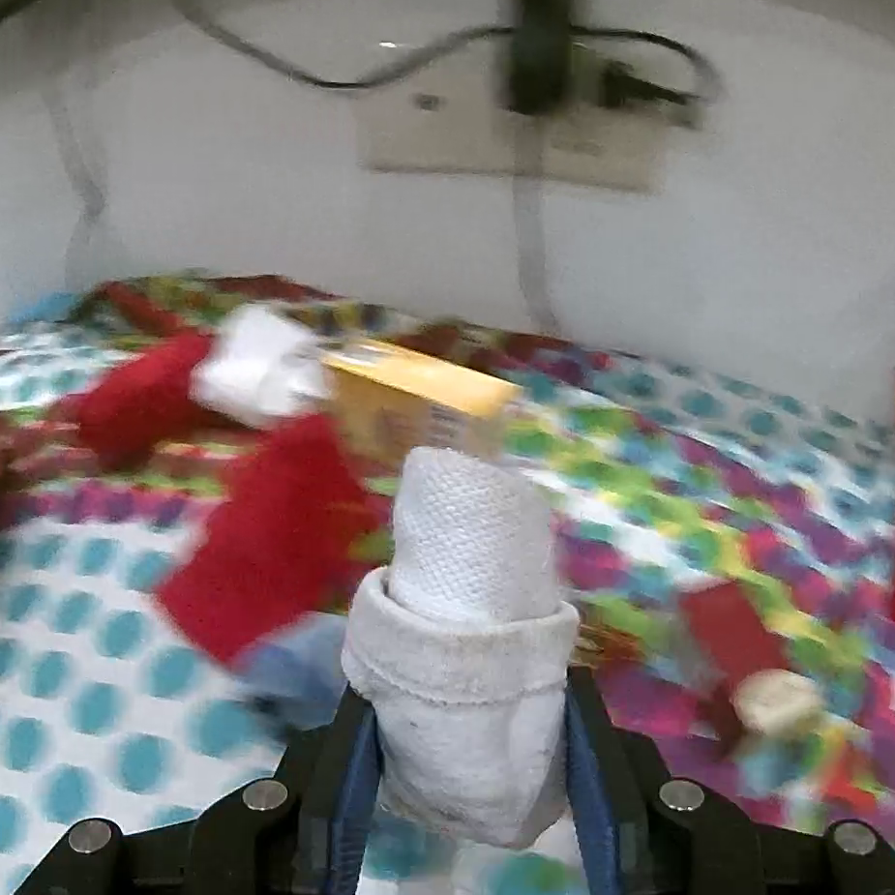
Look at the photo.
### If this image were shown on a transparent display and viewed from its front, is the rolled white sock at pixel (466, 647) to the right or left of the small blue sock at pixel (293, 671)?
right

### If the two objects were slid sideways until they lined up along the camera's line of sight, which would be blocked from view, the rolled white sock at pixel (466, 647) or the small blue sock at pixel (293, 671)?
the small blue sock

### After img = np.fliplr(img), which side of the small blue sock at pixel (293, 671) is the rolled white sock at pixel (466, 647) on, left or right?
left

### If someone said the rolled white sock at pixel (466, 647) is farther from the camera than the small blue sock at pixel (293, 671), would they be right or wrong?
wrong

